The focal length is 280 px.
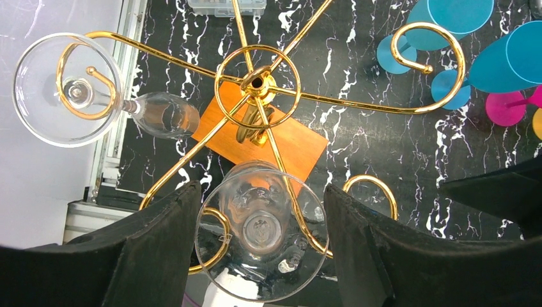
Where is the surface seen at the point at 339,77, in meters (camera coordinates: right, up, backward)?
(0.135, 0.144, -0.505)

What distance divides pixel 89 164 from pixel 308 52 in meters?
0.466

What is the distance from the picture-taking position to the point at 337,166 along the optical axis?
501 millimetres

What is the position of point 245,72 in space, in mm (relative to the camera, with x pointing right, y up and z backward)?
(-37, 152, -503)

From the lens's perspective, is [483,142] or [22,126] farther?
[483,142]

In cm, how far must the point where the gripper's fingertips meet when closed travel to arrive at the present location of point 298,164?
33.4

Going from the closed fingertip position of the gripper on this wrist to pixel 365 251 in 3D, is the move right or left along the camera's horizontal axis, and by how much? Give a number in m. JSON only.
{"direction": "right", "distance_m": 0.033}

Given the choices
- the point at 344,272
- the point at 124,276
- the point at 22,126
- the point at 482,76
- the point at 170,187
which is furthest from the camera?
the point at 170,187

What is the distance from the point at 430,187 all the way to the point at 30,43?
660 mm

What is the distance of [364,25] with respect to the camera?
0.508 m

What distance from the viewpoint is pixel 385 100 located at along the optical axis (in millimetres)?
505

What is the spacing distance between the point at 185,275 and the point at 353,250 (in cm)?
7.0

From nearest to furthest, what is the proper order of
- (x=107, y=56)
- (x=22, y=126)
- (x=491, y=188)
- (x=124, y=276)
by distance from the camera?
(x=124, y=276)
(x=107, y=56)
(x=491, y=188)
(x=22, y=126)

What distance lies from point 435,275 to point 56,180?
1.790ft

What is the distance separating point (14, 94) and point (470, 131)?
0.632 metres

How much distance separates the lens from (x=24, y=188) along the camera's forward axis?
1.268 feet

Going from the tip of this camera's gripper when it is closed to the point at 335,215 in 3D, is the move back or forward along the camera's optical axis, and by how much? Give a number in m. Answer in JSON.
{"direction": "back", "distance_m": 0.029}

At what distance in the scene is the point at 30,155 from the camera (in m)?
0.387

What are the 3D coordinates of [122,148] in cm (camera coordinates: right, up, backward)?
(-25.9, 1.3, -49.5)

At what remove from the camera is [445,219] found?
501 millimetres

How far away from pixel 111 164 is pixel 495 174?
56.4cm

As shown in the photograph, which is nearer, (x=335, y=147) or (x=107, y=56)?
(x=107, y=56)

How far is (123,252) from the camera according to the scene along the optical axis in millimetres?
66

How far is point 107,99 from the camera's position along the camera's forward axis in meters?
0.174

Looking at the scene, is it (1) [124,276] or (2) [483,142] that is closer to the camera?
(1) [124,276]

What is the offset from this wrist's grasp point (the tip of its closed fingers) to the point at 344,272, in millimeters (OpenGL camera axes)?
(33, -28, 42)

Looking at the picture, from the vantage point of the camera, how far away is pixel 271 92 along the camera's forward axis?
18.7cm
